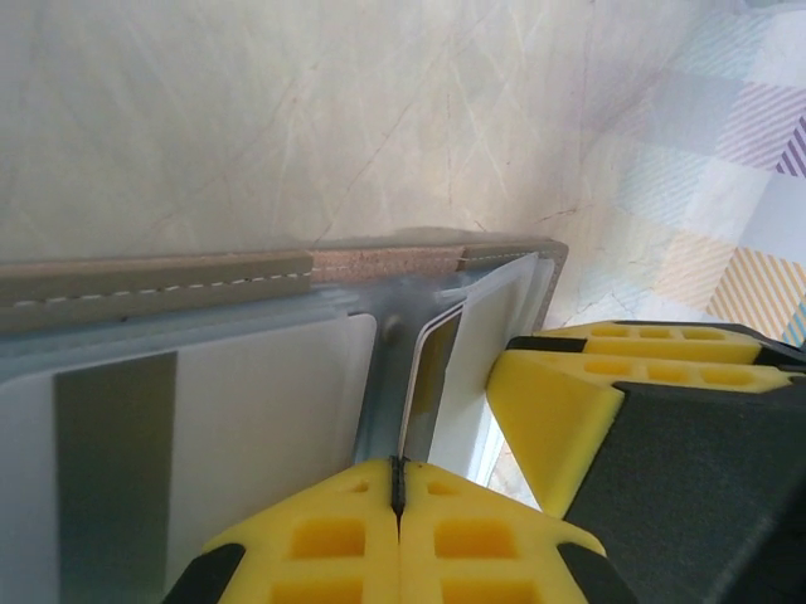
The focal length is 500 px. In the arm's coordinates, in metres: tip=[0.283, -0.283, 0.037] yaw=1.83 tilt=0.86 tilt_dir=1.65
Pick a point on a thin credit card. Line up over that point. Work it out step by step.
Thin credit card: pixel (426, 365)
Spot straight below the gripper: (368, 467)
Gap right in the picture ≈ 0.015 m
Gap up in the picture ≈ 0.018 m
Picture right, in the arm's axes = (cos(yaw), sin(yaw)) = (cos(1.83), sin(1.83)) = (-0.256, 0.967)
Picture up, in the arm's axes = (-sin(yaw), cos(yaw)) = (-0.967, -0.256)
Move = gap right · picture right + gap up · picture up = 0.015 · (-0.256, 0.967) + 0.018 · (-0.967, -0.256) = (-0.021, 0.010) m
New position = tip + move = (0.283, -0.283) + (-0.021, 0.010) = (0.262, -0.273) m
Length of the move = √((-0.021)² + 0.010²) = 0.023 m
Already lined up (within 0.02 m)? 0.023 ≥ 0.02, so no
